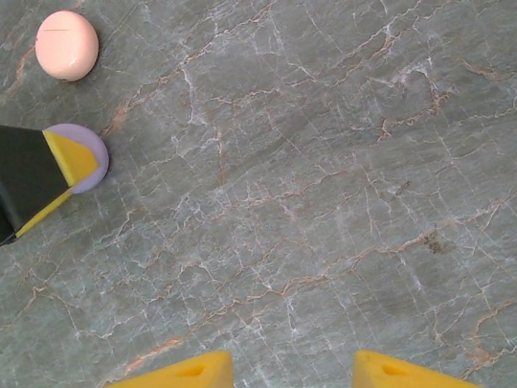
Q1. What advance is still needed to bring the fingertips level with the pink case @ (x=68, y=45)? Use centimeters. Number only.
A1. 23.1

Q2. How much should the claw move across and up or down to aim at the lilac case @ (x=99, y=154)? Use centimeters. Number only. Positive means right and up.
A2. [-13.5, 0.4]

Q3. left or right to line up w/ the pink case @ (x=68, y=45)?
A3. left

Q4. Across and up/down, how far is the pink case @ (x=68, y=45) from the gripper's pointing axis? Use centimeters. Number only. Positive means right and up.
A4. [-16.2, 7.3]

